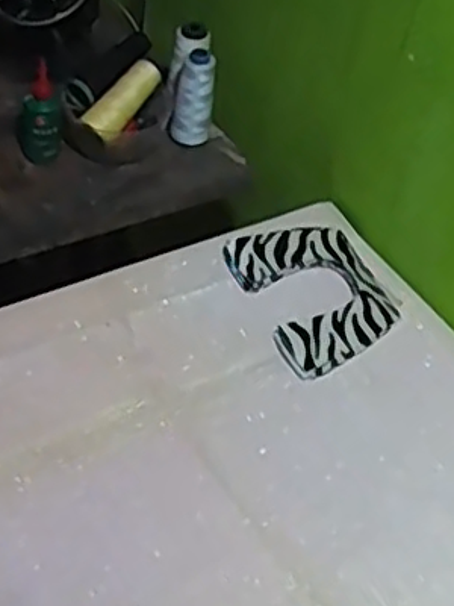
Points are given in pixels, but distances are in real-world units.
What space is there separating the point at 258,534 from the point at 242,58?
0.559 metres

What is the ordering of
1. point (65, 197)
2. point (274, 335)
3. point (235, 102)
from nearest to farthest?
point (274, 335) < point (65, 197) < point (235, 102)

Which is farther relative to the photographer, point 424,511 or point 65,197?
point 65,197

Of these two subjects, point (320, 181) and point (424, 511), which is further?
point (320, 181)

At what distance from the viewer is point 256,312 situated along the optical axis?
0.841m

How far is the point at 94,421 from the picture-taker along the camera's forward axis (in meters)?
0.750

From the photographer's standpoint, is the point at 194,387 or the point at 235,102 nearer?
the point at 194,387

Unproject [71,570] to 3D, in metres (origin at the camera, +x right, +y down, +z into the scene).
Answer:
(-0.114, 0.194, 0.664)

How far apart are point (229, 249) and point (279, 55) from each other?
0.821 feet

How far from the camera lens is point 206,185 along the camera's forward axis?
3.275ft

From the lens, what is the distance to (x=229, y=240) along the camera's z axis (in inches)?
34.93

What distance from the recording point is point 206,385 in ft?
2.597

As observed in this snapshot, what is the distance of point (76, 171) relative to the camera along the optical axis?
0.965 meters

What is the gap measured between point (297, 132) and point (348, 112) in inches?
3.31

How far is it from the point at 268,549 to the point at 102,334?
0.778 feet

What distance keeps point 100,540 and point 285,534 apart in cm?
14.2

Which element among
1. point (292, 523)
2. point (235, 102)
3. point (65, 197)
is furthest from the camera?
point (235, 102)

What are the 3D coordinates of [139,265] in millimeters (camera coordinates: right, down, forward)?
(-85, -37, 864)

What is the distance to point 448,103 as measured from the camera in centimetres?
80.1

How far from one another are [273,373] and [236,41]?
16.79 inches

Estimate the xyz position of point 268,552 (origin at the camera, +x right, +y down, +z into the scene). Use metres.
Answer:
(0.030, 0.186, 0.696)

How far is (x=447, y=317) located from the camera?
0.868 metres

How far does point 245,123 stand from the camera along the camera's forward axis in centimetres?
102.6
